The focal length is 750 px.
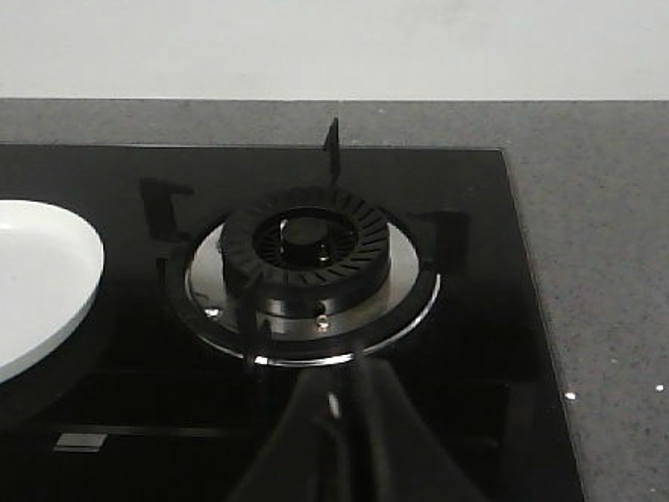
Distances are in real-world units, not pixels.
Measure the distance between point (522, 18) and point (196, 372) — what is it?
1.413 feet

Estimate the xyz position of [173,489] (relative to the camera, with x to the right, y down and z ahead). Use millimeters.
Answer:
(-78, 115, 368)

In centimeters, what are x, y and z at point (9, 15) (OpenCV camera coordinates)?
(-29.6, -21.5, 67.8)

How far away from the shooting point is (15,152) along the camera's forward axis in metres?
0.632

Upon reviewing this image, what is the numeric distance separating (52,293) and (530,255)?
31.3cm

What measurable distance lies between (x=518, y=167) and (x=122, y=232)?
311 millimetres

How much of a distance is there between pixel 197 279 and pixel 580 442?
0.245m

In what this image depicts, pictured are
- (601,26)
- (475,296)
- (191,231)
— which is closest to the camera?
(475,296)

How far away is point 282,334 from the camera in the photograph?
0.436m

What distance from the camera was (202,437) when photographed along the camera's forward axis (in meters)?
0.392

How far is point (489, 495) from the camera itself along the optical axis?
0.359 m

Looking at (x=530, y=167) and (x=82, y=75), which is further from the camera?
(x=82, y=75)

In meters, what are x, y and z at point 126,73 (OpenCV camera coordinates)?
(-0.198, -0.170, 0.709)

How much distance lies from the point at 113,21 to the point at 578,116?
43.0 cm

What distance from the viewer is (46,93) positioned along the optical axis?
2.384 ft

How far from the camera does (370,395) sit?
0.334 feet

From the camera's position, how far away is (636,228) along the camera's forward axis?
1.745ft

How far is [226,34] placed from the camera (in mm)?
677

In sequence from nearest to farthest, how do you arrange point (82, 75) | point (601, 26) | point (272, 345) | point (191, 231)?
point (272, 345) → point (191, 231) → point (601, 26) → point (82, 75)

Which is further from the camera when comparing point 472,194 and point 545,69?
point 545,69

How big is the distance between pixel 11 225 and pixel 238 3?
278mm

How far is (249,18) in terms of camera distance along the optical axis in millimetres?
667

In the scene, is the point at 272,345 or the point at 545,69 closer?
the point at 272,345
